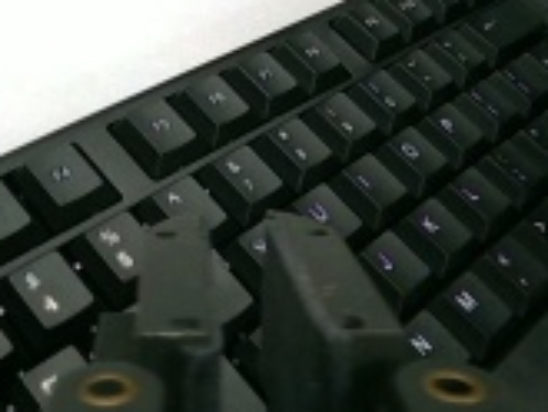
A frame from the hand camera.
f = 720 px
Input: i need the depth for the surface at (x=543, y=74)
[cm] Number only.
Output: 23.8
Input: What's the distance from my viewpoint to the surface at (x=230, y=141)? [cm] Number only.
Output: 18.3
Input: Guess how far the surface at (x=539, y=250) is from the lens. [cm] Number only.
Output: 19.2
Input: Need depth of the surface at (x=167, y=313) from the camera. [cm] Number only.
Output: 8.0
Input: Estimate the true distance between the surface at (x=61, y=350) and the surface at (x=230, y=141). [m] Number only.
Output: 0.073
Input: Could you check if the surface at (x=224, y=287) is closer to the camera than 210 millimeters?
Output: yes
